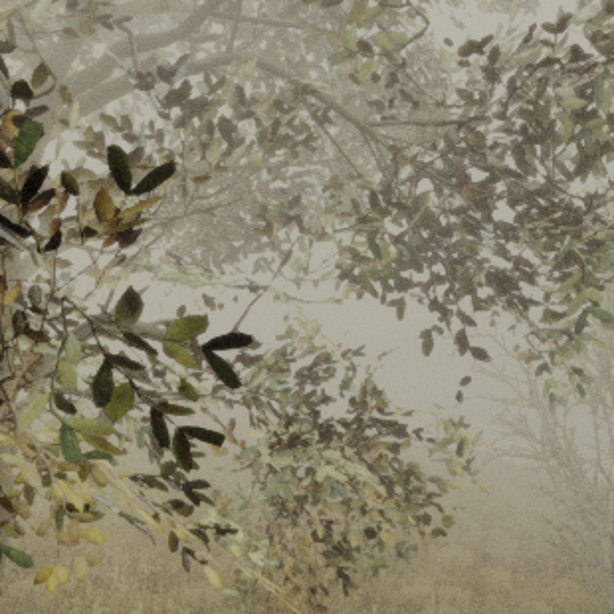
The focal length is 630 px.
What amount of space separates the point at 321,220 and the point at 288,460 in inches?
92.6

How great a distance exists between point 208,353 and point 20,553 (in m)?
1.41

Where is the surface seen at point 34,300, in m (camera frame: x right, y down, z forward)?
(-1.11, -0.03, 2.51)

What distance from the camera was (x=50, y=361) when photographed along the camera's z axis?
17.2 feet

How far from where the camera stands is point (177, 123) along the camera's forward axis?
195 inches

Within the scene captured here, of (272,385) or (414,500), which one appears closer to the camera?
(272,385)

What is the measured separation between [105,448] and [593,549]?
32.8 feet

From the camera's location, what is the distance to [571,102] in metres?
4.10

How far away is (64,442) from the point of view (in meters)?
2.48

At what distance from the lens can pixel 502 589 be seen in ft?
37.4

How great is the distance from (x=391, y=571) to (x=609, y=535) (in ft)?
13.1

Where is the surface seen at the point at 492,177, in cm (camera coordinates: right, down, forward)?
(151, -108, 532)

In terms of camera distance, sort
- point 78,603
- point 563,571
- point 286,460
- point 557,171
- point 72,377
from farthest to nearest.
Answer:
point 563,571 → point 78,603 → point 286,460 → point 557,171 → point 72,377

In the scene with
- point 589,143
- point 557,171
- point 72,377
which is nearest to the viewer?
point 72,377

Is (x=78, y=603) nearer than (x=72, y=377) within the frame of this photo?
No

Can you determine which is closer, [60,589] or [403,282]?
[403,282]

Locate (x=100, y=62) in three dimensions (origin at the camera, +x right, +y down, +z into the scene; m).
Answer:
(-2.53, -2.97, 7.52)

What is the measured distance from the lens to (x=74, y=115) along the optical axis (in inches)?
141

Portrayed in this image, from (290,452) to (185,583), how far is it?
14.1ft

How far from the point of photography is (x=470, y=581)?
37.0 feet

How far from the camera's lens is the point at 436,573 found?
11.9 meters

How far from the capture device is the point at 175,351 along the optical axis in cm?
246
